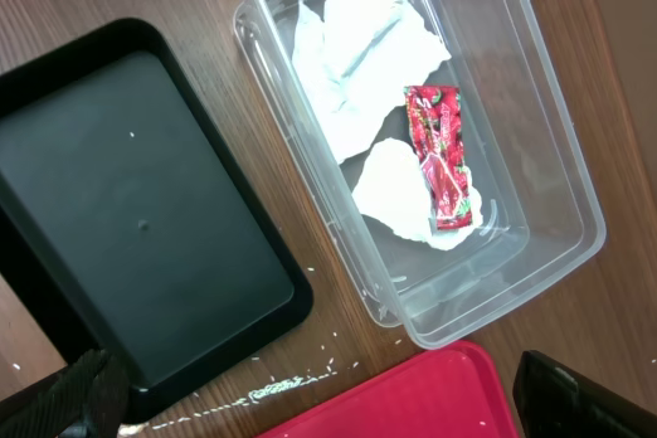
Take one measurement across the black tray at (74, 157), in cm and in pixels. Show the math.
Actual size ~ 28.4 cm
Edge pixels: (21, 67), (208, 379)
Size in pixels = sqrt((208 - 21)**2 + (379 - 67)**2) = 364 px
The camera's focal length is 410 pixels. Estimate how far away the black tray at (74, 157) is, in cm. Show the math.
Distance = focal length * actual size / size in pixels = 410 * 28.4 / 364 = 32.0 cm
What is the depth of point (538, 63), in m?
0.311
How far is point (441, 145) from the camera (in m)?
0.376
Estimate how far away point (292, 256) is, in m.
0.370
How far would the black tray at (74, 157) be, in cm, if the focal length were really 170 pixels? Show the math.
Distance = focal length * actual size / size in pixels = 170 * 28.4 / 364 = 13.3 cm
